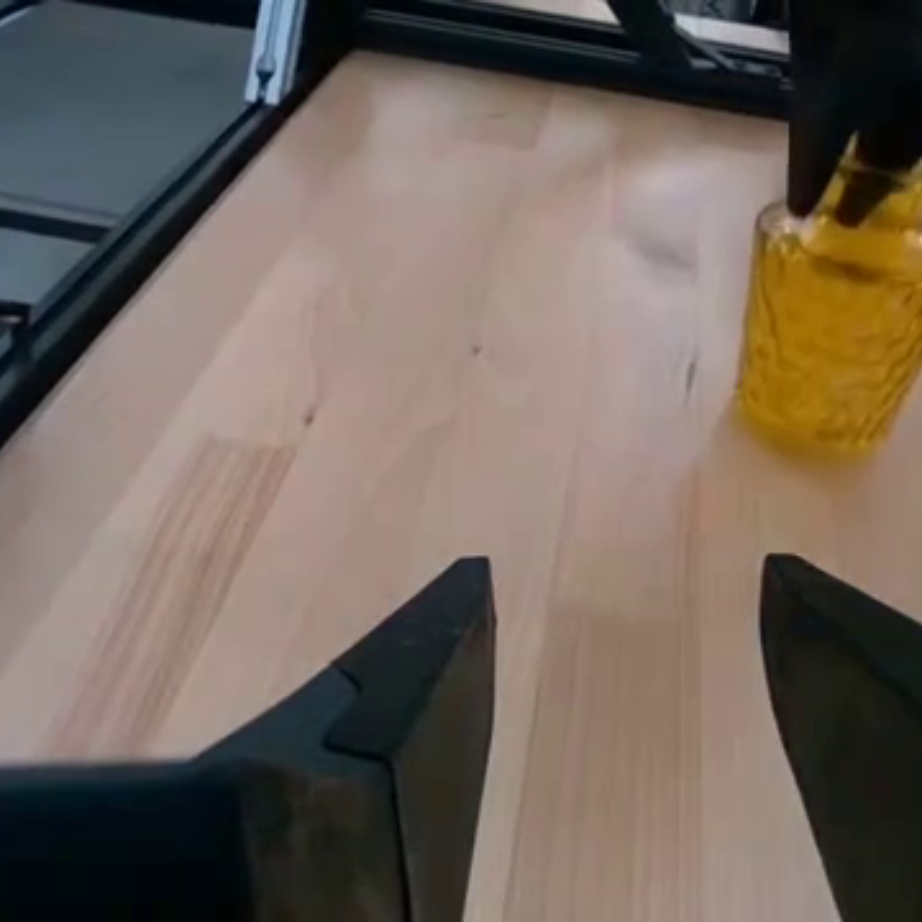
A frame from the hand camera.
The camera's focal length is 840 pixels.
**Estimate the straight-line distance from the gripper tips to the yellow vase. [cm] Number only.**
20.1

